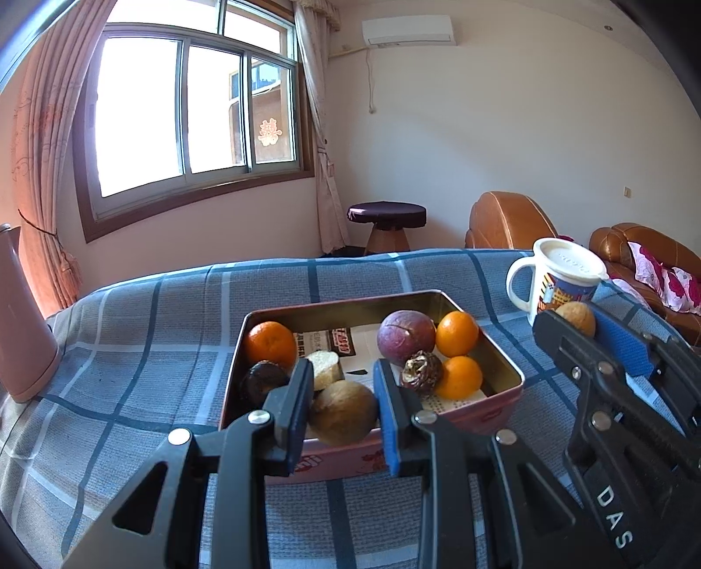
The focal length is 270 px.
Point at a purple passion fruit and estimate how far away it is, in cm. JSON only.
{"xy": [405, 336], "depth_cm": 20.8}
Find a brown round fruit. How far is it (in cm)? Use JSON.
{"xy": [344, 414], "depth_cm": 9.3}
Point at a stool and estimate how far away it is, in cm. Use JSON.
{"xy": [388, 218], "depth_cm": 180.7}
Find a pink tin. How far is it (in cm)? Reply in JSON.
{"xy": [504, 366], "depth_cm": 16.7}
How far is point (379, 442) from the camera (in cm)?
13.0
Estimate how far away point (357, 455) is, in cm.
13.3
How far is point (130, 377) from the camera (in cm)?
21.6
